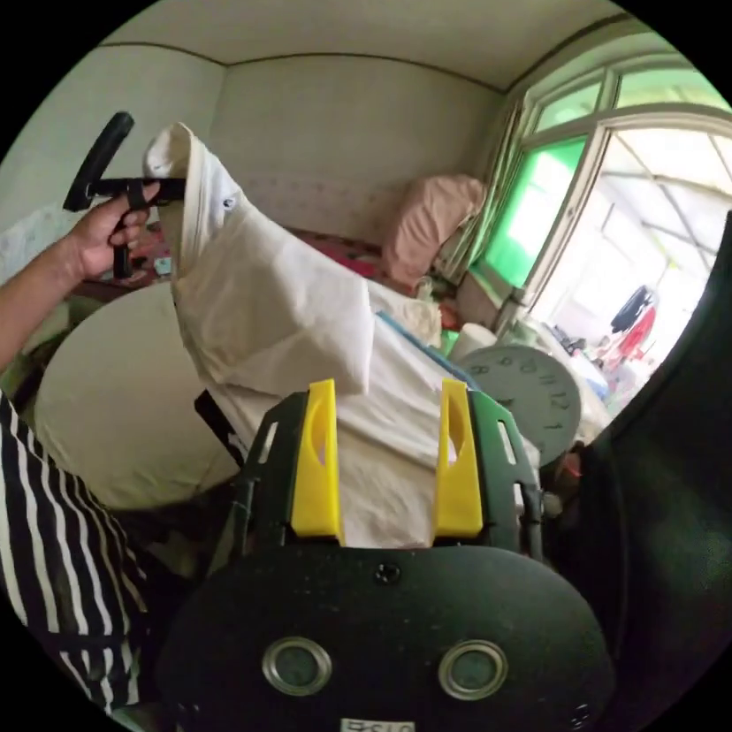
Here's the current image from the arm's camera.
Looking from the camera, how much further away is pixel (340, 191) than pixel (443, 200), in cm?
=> 72 centimeters.
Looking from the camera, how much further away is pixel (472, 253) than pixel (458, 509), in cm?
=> 161 centimeters.
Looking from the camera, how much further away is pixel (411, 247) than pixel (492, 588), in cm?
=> 165 centimeters.
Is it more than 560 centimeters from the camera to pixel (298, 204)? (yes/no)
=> No.
